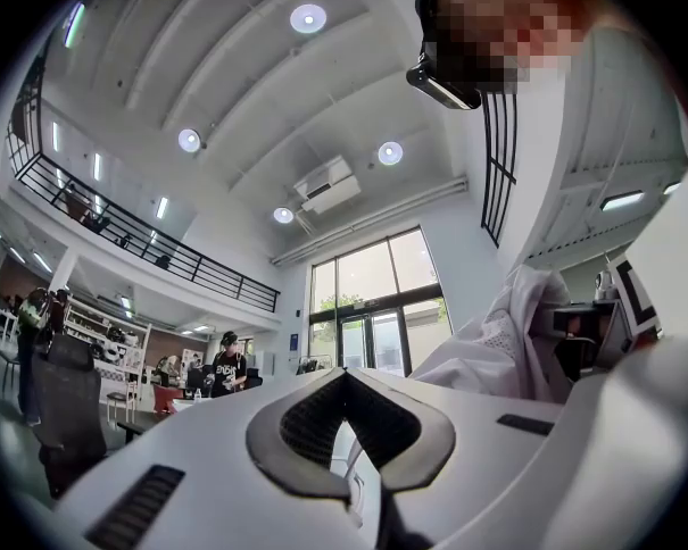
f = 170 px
Q1. For this image, determine the depth of point (270, 169).
(1) 7.9 meters
(2) 2.4 meters
(3) 1.4 meters
(4) 4.4 meters
A1. (4)

Q2. How far does point (433, 139) lie from the point of view of this shot?
(1) 2.1 meters
(2) 6.1 meters
(3) 10.5 meters
(4) 3.5 meters
A2. (4)

Q3. Please report the distance between the lens and point (411, 186).
(1) 9.1 meters
(2) 18.3 meters
(3) 4.5 meters
(4) 36.9 meters
A3. (3)

Q4. Along the viewing direction, how far away is point (400, 263)?
(1) 2.1 meters
(2) 4.3 meters
A4. (2)

Q5. what is distance of point (331, 144) to the camera
(1) 2.7 meters
(2) 3.9 meters
A5. (2)

Q6. How far does point (433, 139) sit from point (321, 291)?
(1) 5.3 meters
(2) 11.5 meters
(3) 2.5 meters
(4) 1.1 meters
A6. (1)

Q7. How far is point (321, 291) beyond point (421, 314) as seen from the camera?
(1) 1.2 meters
(2) 1.6 meters
(3) 0.8 meters
A7. (2)

Q8. What's the length of the vector from point (270, 169) to point (421, 314)?
(1) 3.3 meters
(2) 9.3 meters
(3) 5.6 meters
A8. (3)

